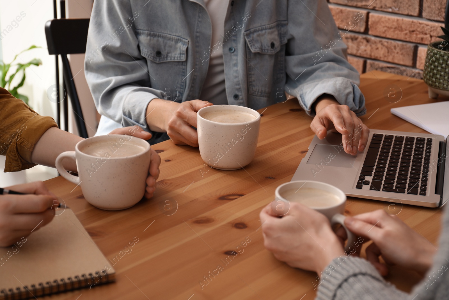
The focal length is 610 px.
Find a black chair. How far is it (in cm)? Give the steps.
Position in the image: (64, 46)
Edges: (64, 18), (80, 136)
Span in pixels = sqrt((80 - 64)**2 + (136 - 18)**2) = 119 px
Actual span ~ 26.0 cm
Distance = focal length * actual span / span in pixels = 610 * 26.0 / 119 = 133.3 cm
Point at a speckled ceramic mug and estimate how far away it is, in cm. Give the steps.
Position in the image: (109, 169)
Edges: (55, 164), (147, 174)
Span in pixels = sqrt((147 - 55)**2 + (174 - 164)**2) = 93 px
Actual span ~ 12.7 cm
Distance = focal length * actual span / span in pixels = 610 * 12.7 / 93 = 83.3 cm
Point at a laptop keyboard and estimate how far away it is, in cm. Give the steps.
Position in the image: (397, 164)
Edges: (362, 169), (429, 160)
Span in pixels = sqrt((429 - 362)**2 + (169 - 160)**2) = 68 px
Actual span ~ 10.7 cm
Distance = focal length * actual span / span in pixels = 610 * 10.7 / 68 = 96.0 cm
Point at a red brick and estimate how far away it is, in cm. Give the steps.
Position in the image: (403, 29)
Edges: (369, 24), (442, 33)
Span in pixels = sqrt((442 - 369)**2 + (33 - 24)**2) = 74 px
Actual span ~ 19.4 cm
Distance = focal length * actual span / span in pixels = 610 * 19.4 / 74 = 159.9 cm
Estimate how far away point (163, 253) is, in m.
0.78
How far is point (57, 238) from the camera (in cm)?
77.9
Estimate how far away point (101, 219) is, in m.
0.84
